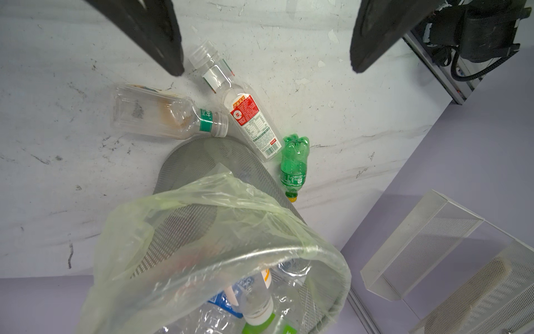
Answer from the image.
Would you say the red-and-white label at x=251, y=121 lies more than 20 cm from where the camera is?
Yes
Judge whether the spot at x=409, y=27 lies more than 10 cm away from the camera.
No
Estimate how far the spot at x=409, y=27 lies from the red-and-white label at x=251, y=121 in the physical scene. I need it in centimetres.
26.2 cm
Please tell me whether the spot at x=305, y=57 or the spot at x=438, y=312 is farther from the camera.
The spot at x=438, y=312
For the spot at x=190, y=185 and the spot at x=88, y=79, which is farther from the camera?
The spot at x=88, y=79
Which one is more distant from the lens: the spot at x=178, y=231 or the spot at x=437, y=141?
The spot at x=437, y=141
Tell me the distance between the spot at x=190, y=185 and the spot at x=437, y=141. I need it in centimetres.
77.7 cm
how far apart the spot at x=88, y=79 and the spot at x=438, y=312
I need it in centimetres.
80.6 cm
